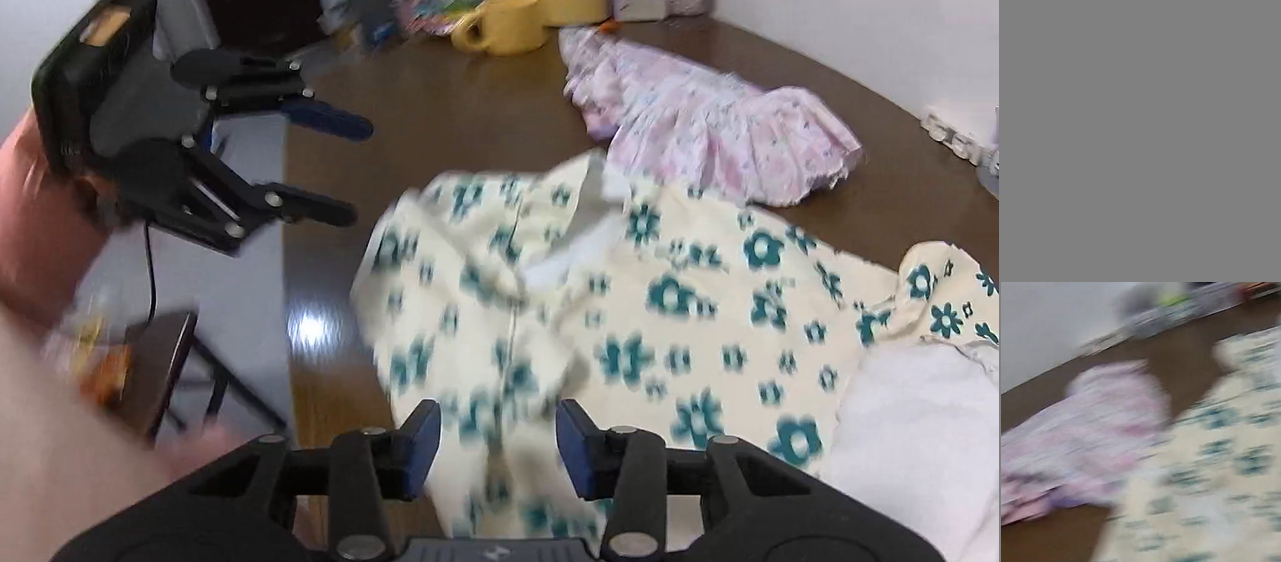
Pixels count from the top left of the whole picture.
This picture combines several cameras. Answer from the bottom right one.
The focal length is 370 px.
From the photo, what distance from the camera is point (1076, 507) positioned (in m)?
0.348

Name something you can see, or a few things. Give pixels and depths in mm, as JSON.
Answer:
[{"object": "pink patterned garment", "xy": [1067, 457], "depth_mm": 395}]

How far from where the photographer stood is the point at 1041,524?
1.131 ft

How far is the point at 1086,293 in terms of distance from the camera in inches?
27.20

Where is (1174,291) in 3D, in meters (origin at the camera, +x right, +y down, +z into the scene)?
(0.069, -0.277, 0.743)

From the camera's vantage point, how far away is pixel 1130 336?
2.471 ft

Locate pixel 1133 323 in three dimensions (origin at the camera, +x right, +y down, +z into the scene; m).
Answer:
(-0.014, -0.196, 0.716)

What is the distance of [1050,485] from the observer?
0.373 meters

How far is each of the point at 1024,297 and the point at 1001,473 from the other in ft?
1.360

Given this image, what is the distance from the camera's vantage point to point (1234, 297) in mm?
752

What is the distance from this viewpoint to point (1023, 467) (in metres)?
0.381

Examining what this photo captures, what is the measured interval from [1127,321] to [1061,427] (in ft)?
1.217

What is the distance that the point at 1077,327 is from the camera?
0.712 meters
